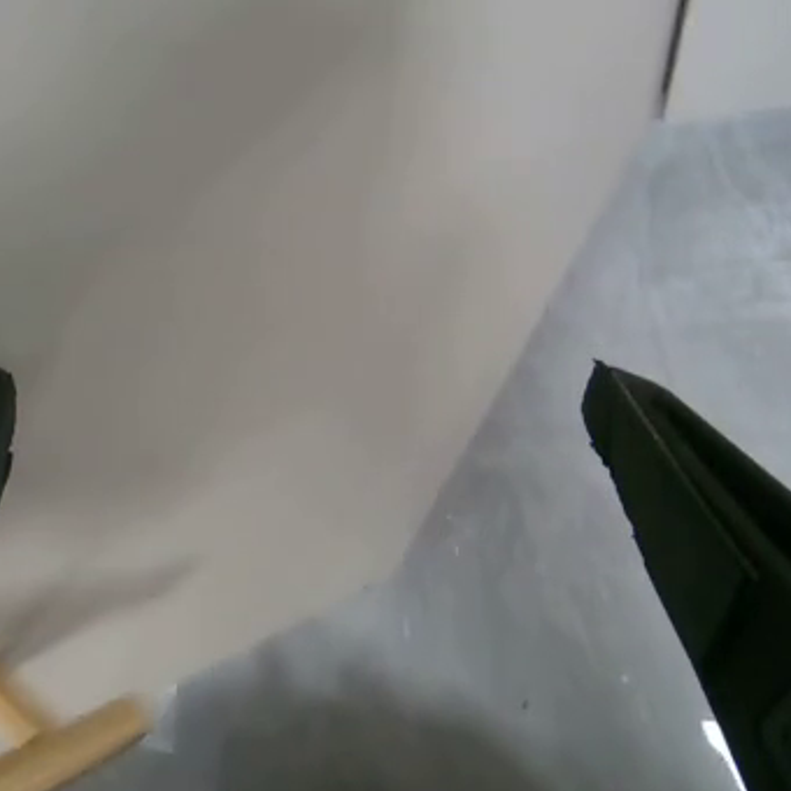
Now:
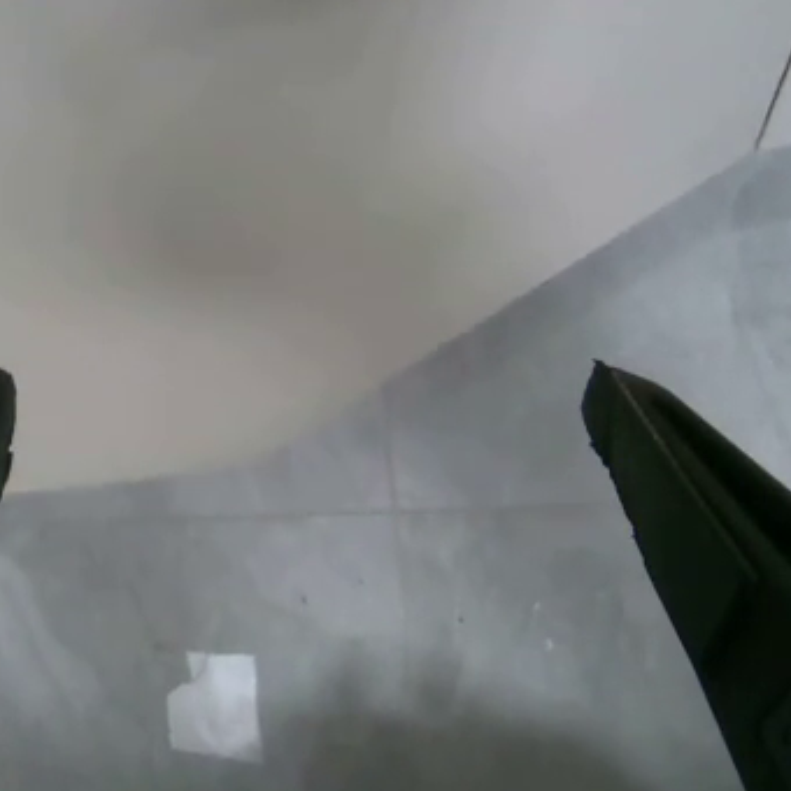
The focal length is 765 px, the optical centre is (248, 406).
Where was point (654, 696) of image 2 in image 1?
[540, 595]
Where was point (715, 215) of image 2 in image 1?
[632, 189]
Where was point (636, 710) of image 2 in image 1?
[523, 607]
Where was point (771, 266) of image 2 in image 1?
[671, 235]
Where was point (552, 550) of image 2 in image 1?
[468, 466]
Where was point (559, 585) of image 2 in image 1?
[470, 497]
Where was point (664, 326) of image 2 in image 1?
[581, 280]
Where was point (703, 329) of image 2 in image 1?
[612, 284]
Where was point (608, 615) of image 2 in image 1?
[509, 524]
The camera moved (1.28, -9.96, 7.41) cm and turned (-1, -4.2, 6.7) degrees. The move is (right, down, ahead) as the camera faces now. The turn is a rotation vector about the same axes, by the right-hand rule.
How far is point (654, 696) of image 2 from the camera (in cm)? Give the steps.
Match in image 1: (540, 595)
Lens distortion: small
With the camera's turn undone = (540, 595) rotated by (1, 4.2, -6.7) degrees = (625, 547)
Shift in y = 547 - 696 = -149 px
Pixels from centre = 547 - 406 = 141 px
Depth = (focal length * move down - pixels from centre * move ahead) / shift = (765 * (-9.96) - 141 * 7.41) / (-149) = (-7619.4 - 1044.81) / (-149) = -8664.21 / (-149) = 58.1 cm
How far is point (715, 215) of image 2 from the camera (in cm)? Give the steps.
Match in image 1: (632, 189)
Lens distortion: small
With the camera's turn undone = (632, 189) rotated by (1, 4.2, -6.7) degrees = (677, 117)
Shift in y = 117 - 215 = -98 px
Pixels from centre = 117 - 406 = -289 px
Depth = (focal length * move down - pixels from centre * move ahead) / shift = (765 * (-9.96) - (-289) * 7.41) / (-98) = (-7619.4 - (-2141.49)) / (-98) = -5477.91 / (-98) = 55.9 cm
